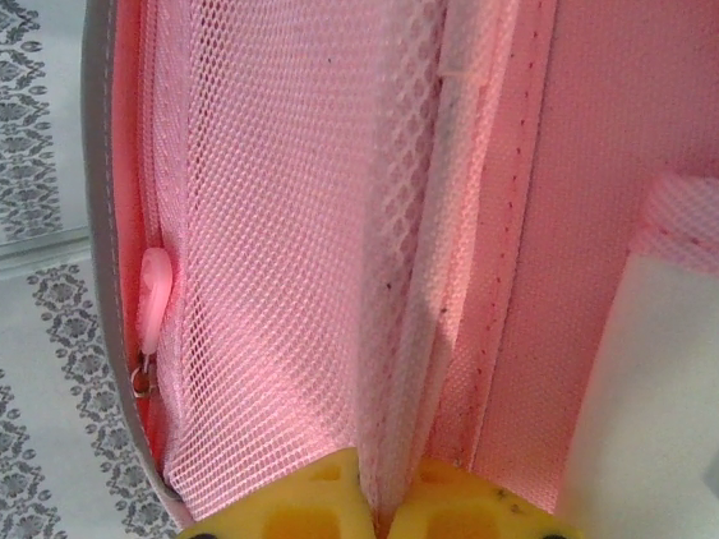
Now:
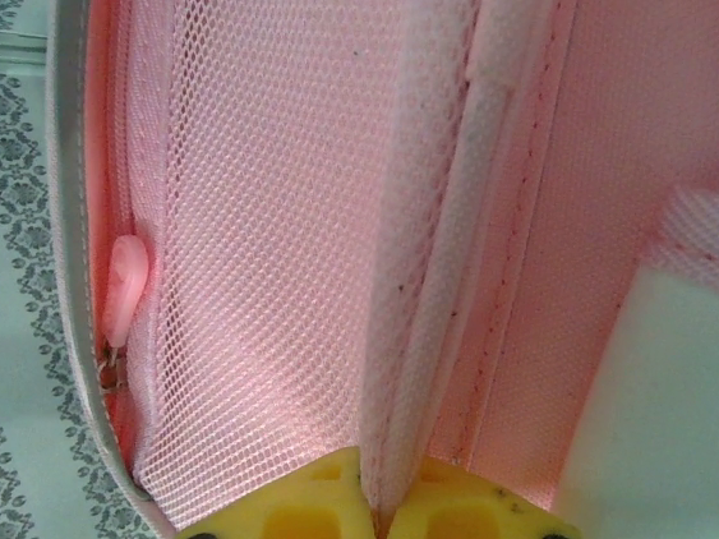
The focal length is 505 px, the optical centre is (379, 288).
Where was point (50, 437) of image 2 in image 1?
hidden
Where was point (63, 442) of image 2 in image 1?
out of view
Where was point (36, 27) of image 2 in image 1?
hidden
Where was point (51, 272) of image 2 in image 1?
hidden
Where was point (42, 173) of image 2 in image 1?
hidden
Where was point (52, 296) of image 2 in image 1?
hidden
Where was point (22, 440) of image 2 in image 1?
out of view
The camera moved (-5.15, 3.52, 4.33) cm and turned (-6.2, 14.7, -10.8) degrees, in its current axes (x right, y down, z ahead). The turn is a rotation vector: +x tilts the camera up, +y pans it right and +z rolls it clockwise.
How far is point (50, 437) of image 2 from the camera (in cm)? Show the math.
Match in image 1: hidden, so can't triangulate
Estimated depth: about 67.0 cm
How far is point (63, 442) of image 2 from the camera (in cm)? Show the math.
Match in image 1: out of view, so can't triangulate
Estimated depth: about 68.0 cm
